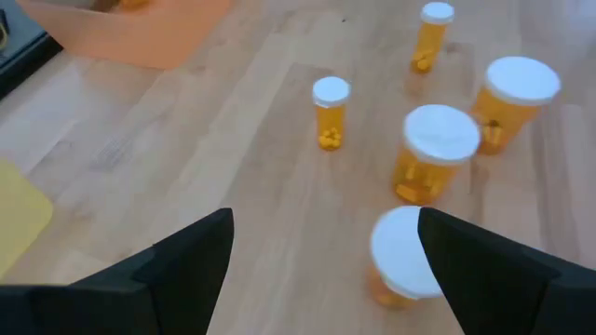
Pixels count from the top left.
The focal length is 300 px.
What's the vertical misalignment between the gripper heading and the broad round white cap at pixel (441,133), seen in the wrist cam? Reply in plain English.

In the gripper's frame, the broad round white cap at pixel (441,133) sits relative to its pointing line, up or down, at 1.4 cm up.

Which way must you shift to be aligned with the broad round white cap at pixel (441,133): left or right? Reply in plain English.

To center on the broad round white cap at pixel (441,133), the arm must translate right.

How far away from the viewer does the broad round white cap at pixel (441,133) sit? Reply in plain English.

The broad round white cap at pixel (441,133) is at a depth of 18.3 cm.

